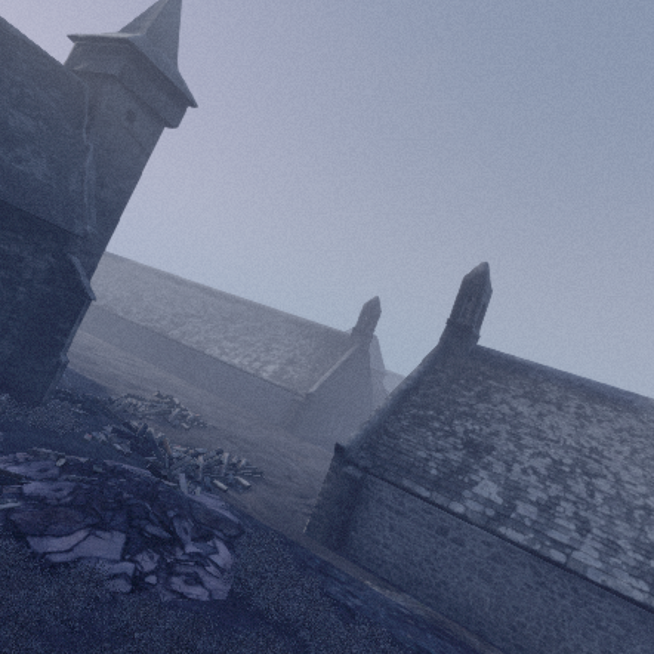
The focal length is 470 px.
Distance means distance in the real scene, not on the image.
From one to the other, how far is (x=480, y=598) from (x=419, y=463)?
14.0 feet

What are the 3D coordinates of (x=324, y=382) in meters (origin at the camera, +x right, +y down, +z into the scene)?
(-0.05, 4.36, 37.93)

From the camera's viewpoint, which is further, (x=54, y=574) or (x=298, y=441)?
(x=298, y=441)

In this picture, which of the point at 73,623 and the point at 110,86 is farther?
the point at 110,86

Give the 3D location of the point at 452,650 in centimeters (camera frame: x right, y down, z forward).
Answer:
(329, 837, 1252)

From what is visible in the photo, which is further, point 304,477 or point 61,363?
point 304,477

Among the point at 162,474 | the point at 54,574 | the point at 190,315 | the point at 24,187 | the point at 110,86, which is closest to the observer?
the point at 54,574

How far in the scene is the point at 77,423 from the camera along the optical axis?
1889cm

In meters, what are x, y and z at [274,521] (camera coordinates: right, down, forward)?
(-1.76, 6.74, 16.98)

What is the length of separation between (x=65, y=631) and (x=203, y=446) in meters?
15.2

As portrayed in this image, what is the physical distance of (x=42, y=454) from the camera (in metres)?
14.5

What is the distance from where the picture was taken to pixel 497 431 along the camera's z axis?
694 inches

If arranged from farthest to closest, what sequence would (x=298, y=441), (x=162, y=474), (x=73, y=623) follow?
(x=298, y=441) > (x=162, y=474) > (x=73, y=623)

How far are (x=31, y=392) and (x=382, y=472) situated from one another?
43.5 feet

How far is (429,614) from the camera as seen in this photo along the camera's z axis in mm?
14124

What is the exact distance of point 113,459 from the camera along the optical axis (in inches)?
678

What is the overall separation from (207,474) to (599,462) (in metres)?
14.4

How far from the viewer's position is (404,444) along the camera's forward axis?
17369 millimetres

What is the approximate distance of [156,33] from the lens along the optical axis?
21996 mm

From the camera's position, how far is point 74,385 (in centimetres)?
2587

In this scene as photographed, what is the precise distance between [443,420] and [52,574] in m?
13.0

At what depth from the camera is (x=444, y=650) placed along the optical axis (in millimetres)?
12377

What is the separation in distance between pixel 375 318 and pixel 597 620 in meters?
31.7
